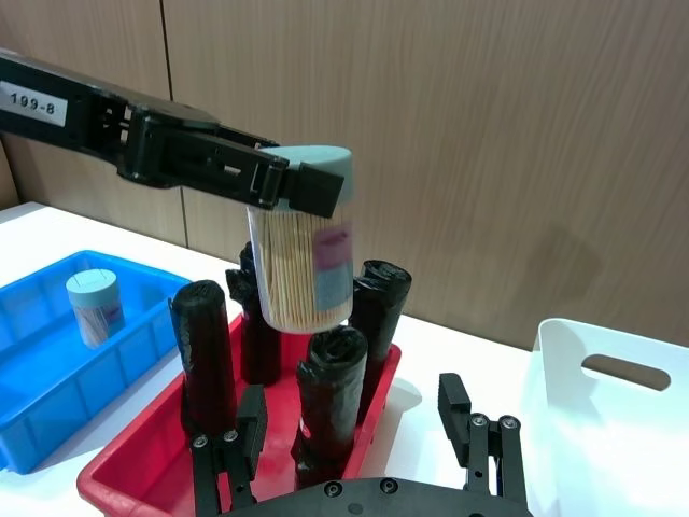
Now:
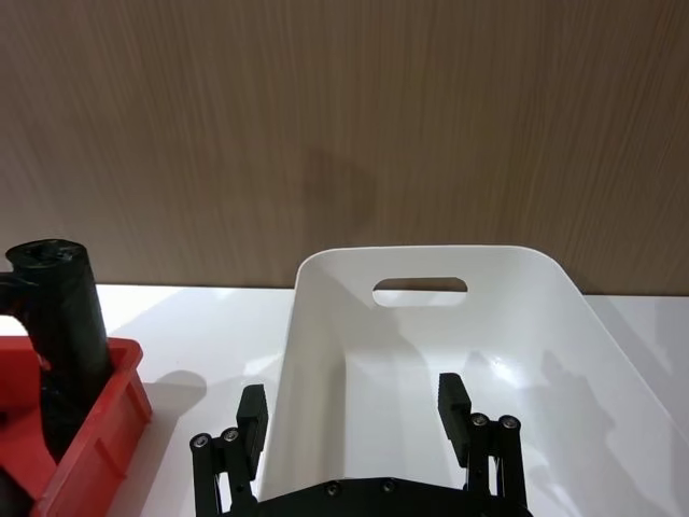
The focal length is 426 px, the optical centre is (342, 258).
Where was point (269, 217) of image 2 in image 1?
[490, 274]
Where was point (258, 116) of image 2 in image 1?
[514, 199]
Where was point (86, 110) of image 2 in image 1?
[381, 166]
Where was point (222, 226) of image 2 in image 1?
[446, 272]
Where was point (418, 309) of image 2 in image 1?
[618, 385]
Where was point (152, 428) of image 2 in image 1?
[383, 413]
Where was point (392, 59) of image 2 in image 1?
[647, 181]
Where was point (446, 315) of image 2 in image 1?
[643, 397]
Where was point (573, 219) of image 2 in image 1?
out of view
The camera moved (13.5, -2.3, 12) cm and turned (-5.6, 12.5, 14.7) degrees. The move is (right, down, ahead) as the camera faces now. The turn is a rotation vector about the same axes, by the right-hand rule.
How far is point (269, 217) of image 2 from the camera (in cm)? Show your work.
In image 1: (490, 274)
Lens distortion: small
With the camera's turn undone = (490, 274) rotated by (5.6, -12.5, -14.7) degrees = (387, 208)
Shift in x = 387 - 269 = 118 px
Pixels from centre = 387 - 342 = 45 px
Depth = (focal length * move right - pixels from centre * move ahead) / shift = (426 * 13.5 - 45 * 12) / 118 = (5751 - 540) / 118 = 5211 / 118 = 44.2 cm
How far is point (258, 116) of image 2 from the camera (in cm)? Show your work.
In image 1: (514, 199)
Lens distortion: small
With the camera's turn undone = (514, 199) rotated by (5.6, -12.5, -14.7) degrees = (392, 132)
Shift in x = 392 - 258 = 134 px
Pixels from centre = 392 - 342 = 50 px
Depth = (focal length * move right - pixels from centre * move ahead) / shift = (426 * 13.5 - 50 * 12) / 134 = (5751 - 600) / 134 = 5151 / 134 = 38.4 cm
